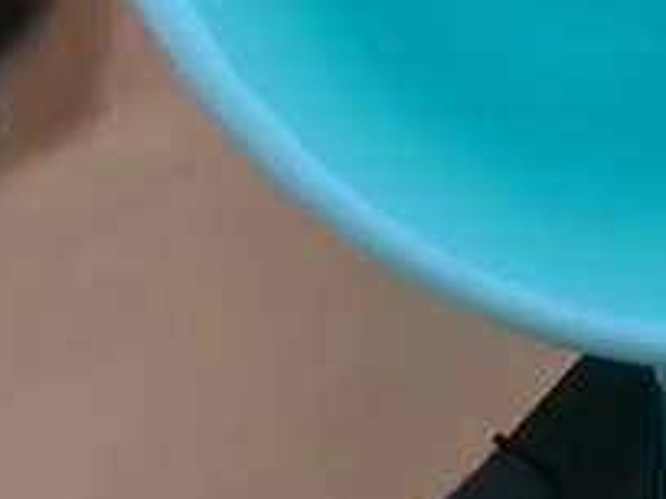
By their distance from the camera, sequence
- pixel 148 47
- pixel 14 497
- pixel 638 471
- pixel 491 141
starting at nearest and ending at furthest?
pixel 638 471, pixel 491 141, pixel 14 497, pixel 148 47

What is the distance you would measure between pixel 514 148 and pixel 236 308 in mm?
70

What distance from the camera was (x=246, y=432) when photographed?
155 mm

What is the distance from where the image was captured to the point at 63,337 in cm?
15.9

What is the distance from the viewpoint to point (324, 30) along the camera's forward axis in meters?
0.09

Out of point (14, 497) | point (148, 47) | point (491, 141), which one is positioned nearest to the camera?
point (491, 141)

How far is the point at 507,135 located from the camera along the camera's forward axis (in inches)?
3.92

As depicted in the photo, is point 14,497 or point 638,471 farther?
point 14,497

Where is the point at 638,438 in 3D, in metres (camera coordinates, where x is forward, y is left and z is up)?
(0.072, -0.021, -0.013)

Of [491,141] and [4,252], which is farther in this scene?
[4,252]

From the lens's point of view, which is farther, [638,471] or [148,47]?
[148,47]

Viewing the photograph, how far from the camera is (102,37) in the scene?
1.069 ft

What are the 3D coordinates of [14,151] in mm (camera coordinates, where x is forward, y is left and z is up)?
(319, 83, 28)

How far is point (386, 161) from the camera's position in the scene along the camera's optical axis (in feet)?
0.25

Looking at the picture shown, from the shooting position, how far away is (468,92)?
0.10 m

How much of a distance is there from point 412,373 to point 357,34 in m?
0.07

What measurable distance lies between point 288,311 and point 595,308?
94 mm

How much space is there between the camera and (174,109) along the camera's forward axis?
16.6 centimetres

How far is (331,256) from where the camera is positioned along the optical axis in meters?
0.16

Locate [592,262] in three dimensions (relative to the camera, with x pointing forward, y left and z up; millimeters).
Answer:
(75, -19, -1)

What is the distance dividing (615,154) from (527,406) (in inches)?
2.42

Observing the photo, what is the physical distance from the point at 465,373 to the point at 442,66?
0.06 m
